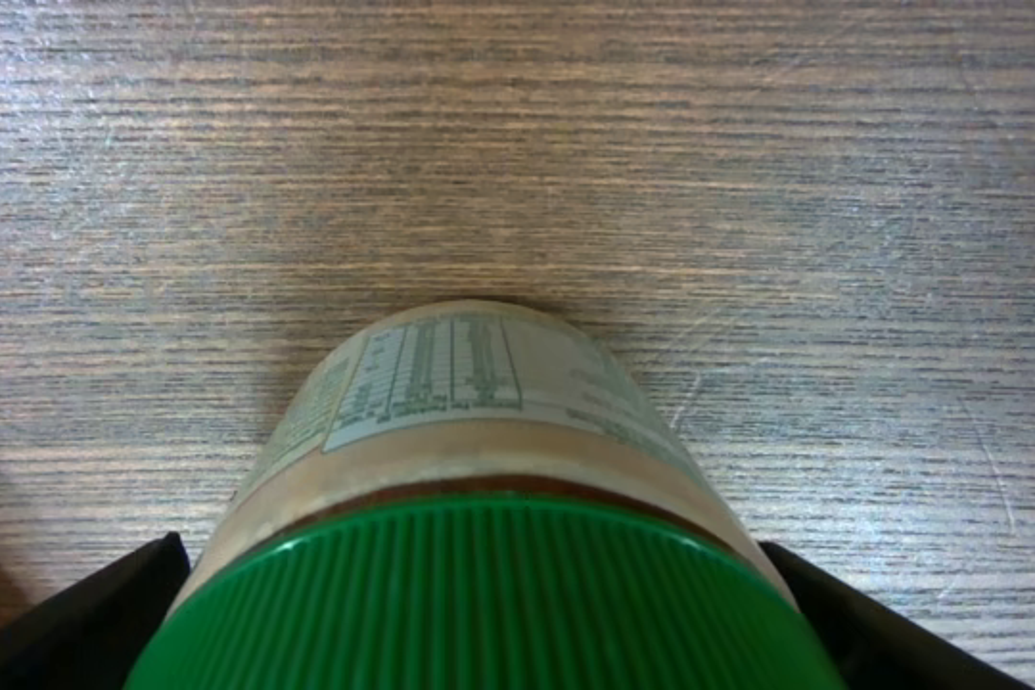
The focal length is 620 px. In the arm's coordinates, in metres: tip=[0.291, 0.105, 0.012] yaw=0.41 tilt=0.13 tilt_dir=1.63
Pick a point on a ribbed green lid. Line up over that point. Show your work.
Ribbed green lid: at (464, 591)
Where the gripper would land: (459, 486)
Offset right in the picture ≈ -0.002 m
Offset up in the picture ≈ 0.026 m (measured parallel to the ground, though from here the point appears below the landing spot)
Picture right, in the arm's axes = (cos(yaw), sin(yaw)) = (cos(0.41), sin(0.41)) = (0.917, 0.399)
Picture up, in the arm's axes = (-sin(yaw), cos(yaw)) = (-0.399, 0.917)
Move = offset right × picture right + offset up × picture up = -0.002 × (0.917, 0.399) + 0.026 × (-0.399, 0.917) = (-0.012, 0.023) m
Goal = tip + move = (0.291, 0.105) + (-0.012, 0.023) = (0.279, 0.128) m
Distance to move = √((-0.012)² + 0.023²) = 0.026 m
Lined up before moving (within 0.02 m)? 0.026 ≥ 0.02, so no
